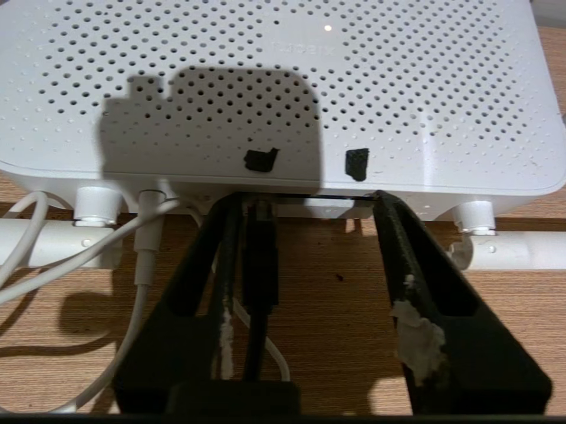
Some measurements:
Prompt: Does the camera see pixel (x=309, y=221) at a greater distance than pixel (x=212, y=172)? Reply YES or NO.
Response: YES

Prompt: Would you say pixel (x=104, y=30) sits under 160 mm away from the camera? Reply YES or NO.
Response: YES

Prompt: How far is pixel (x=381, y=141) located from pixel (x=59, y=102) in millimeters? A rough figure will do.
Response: Roughly 99 mm.

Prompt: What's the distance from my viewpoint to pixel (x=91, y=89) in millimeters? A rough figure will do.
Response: Its depth is about 112 mm.

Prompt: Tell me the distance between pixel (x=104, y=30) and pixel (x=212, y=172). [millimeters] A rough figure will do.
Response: Just about 57 mm.

